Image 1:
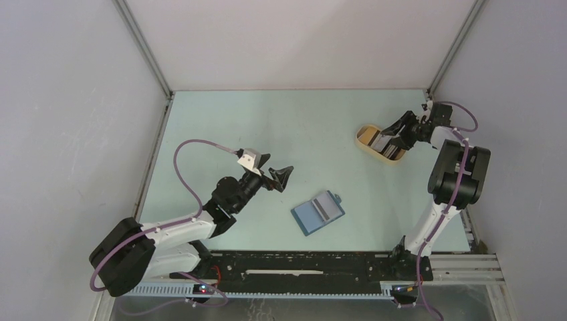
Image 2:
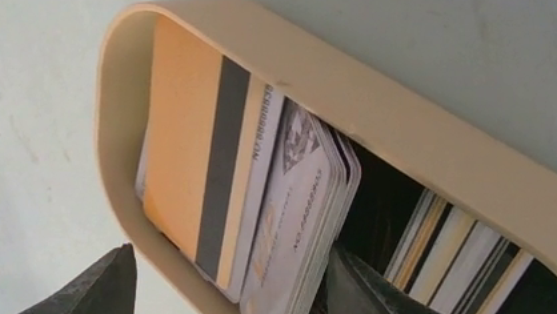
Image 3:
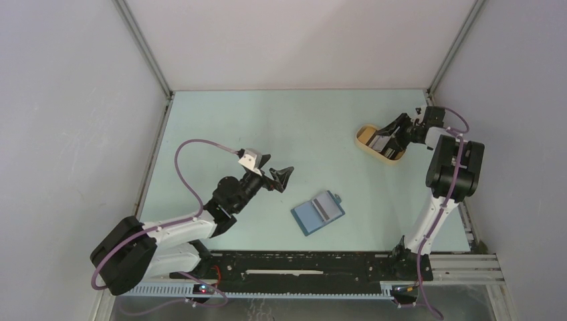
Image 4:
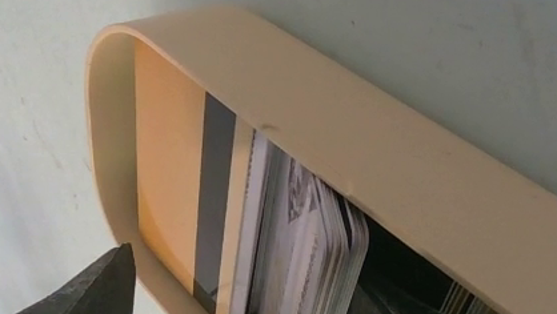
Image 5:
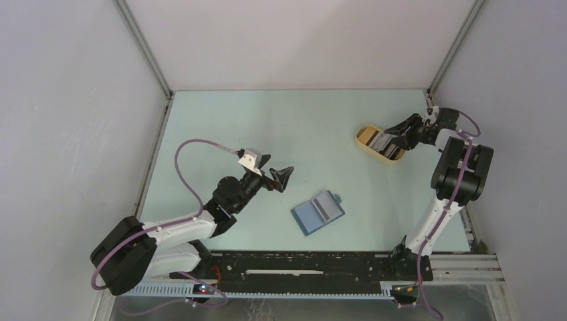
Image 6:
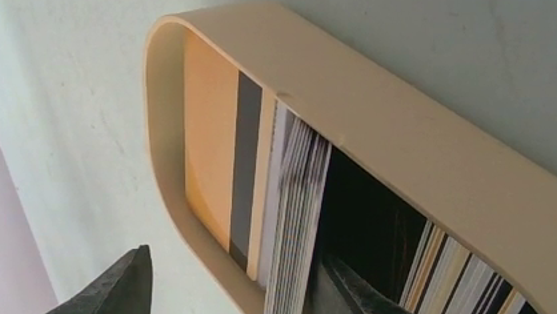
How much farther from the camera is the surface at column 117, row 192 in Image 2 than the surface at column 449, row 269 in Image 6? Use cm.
8.4
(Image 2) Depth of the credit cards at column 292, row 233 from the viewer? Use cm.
16.0
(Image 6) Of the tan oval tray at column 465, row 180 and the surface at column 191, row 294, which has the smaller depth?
tan oval tray at column 465, row 180
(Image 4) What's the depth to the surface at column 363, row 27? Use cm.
15.1
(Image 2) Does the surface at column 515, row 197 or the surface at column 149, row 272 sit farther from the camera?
surface at column 149, row 272
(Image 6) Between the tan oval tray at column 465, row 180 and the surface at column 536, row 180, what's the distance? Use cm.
1.9
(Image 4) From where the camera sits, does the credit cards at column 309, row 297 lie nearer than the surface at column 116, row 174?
Yes.
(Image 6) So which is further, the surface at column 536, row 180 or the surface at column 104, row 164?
surface at column 104, row 164
